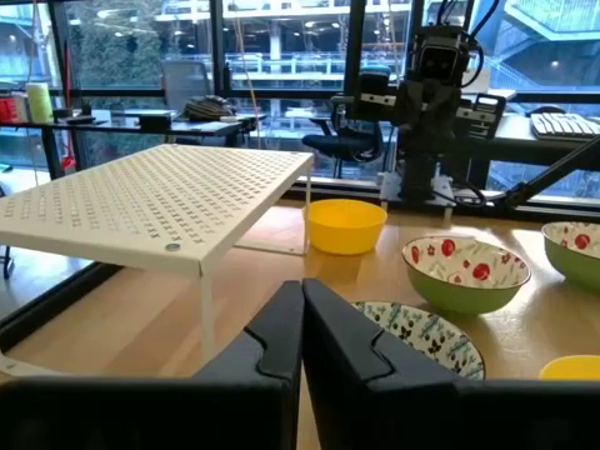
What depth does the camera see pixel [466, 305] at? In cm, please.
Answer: 40.9 centimeters
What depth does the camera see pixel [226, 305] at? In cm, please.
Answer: 42.7 centimeters
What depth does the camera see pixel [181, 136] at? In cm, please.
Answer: 218.2 centimeters
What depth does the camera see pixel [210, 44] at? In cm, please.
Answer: 332.6 centimeters
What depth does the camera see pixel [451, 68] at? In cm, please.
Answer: 55.0 centimeters
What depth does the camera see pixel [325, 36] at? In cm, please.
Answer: 321.1 centimeters
